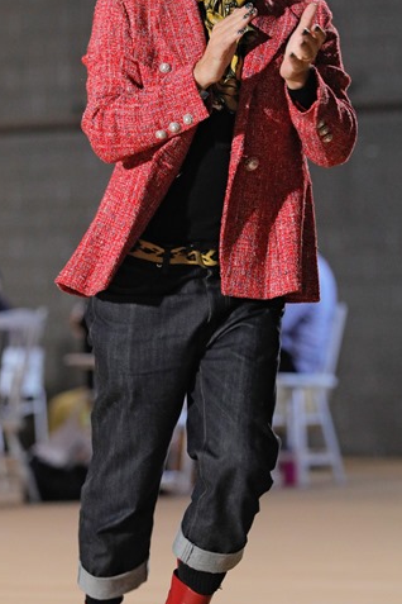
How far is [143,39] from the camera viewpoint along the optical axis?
4100 mm

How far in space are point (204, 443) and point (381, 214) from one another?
1481 cm

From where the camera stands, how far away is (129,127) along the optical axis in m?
3.92

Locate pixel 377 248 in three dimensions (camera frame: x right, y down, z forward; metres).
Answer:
(1.04, -0.31, 18.78)

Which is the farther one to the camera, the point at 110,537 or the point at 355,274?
the point at 355,274

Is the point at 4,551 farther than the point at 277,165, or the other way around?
the point at 4,551

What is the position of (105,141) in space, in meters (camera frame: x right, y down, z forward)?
(-0.12, -0.20, 3.96)

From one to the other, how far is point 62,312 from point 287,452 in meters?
4.97

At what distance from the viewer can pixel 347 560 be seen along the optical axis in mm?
8499

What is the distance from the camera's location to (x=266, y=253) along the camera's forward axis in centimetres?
403

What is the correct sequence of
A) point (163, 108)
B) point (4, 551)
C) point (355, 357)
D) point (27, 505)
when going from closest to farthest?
point (163, 108) → point (4, 551) → point (27, 505) → point (355, 357)

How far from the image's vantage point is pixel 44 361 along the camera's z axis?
64.8ft

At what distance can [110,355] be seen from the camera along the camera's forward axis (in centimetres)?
403

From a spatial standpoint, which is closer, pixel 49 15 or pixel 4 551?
pixel 4 551

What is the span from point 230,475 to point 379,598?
3.04 metres

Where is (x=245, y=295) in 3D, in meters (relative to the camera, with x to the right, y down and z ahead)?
(0.06, -0.01, 3.95)

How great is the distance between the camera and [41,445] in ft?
44.5

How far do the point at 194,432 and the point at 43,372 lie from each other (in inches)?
617

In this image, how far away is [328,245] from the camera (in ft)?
62.4

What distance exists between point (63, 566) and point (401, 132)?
10.6 m

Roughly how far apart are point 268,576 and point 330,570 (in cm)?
26

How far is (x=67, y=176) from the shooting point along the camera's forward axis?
19.8m

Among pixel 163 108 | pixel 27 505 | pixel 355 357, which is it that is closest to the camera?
pixel 163 108
